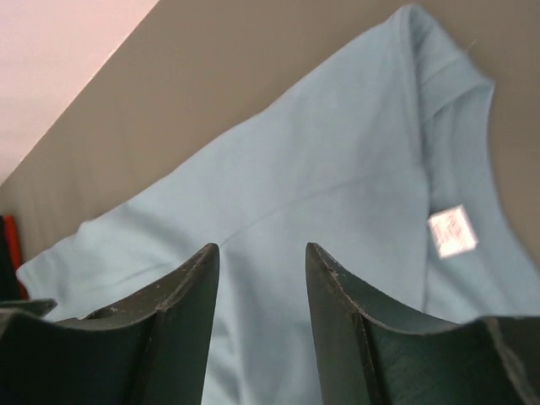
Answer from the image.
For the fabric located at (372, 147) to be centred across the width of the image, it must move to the left.
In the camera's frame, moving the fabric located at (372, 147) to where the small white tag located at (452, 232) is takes 4 cm to the right, 6 cm down and 2 cm back.
